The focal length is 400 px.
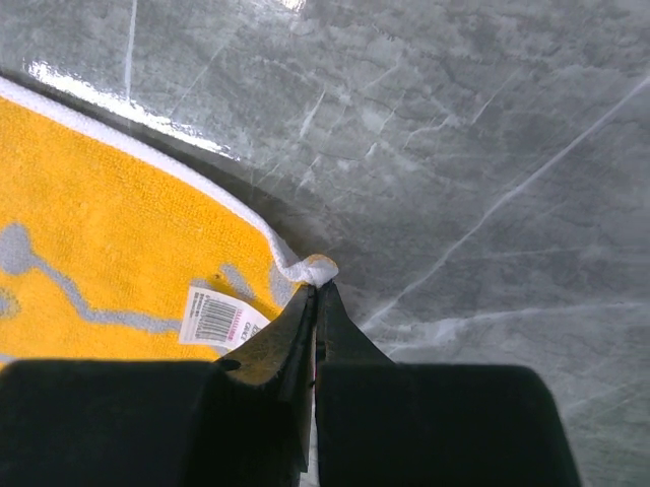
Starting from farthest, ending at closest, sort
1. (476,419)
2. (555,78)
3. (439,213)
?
(439,213) > (555,78) > (476,419)

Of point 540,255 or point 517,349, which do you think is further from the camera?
point 517,349

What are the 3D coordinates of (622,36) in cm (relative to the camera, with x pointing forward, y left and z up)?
(12.1, -8.8, 6.3)

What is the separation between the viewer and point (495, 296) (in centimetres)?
16.7

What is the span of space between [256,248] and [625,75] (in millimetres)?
141

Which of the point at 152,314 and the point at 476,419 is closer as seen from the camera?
the point at 476,419

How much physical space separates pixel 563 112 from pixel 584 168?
0.023m

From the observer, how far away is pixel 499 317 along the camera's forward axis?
17.1cm

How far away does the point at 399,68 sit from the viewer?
0.426 feet

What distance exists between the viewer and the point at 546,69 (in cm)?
12.6

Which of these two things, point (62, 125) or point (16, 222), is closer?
point (62, 125)

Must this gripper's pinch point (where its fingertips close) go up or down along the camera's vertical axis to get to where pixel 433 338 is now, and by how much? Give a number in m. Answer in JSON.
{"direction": "down", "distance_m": 0.025}

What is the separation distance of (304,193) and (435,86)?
0.195ft

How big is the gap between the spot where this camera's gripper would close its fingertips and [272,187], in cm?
4.3

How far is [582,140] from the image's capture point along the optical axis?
5.34 inches

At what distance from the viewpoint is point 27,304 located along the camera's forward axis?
18.7cm

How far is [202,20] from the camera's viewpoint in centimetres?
12.8

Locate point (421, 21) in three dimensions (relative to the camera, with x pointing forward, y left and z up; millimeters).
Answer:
(123, -28, 68)

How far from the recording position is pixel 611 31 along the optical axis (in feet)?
0.395

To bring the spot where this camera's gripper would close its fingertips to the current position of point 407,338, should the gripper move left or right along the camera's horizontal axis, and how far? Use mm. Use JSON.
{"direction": "right", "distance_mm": 39}

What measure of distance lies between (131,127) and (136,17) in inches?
1.45

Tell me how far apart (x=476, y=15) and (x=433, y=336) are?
0.126 meters

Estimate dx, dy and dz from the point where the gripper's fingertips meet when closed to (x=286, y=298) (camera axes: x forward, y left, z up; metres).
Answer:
(0.021, 0.014, -0.006)

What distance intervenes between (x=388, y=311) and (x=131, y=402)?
0.149 m

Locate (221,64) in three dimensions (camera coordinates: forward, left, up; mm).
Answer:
(133, 37, 60)

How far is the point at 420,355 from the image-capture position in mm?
185

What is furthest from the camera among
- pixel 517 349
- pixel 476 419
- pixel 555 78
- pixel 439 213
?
pixel 517 349
